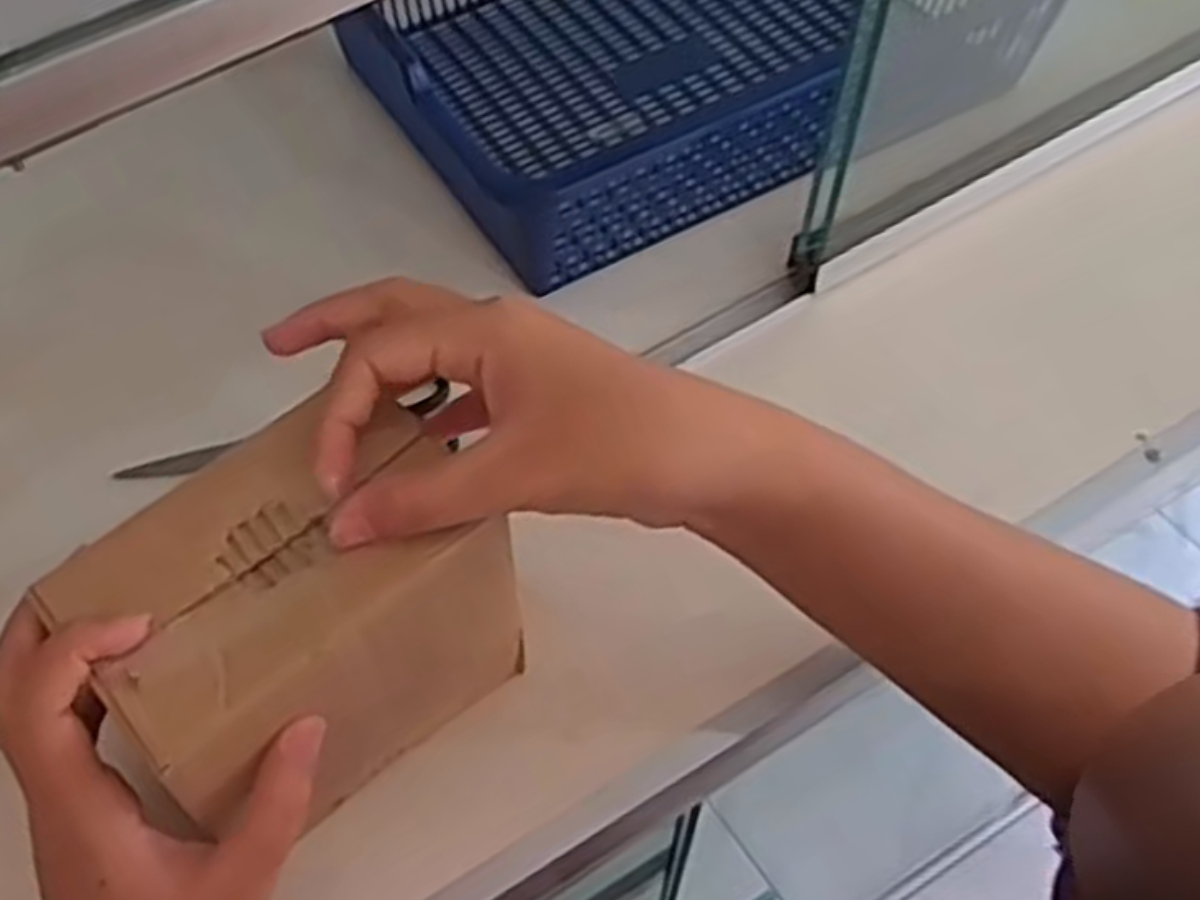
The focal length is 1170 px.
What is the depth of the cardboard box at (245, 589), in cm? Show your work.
Edges: (120, 776), (504, 517)
Physical span ≈ 16.0 cm
Span in pixels = √((504 − 120)² + (776 − 517)²) = 463 px
Distance = focal length × physical span / span in pixels = 1170 × 16.0 / 463 = 40.4 cm
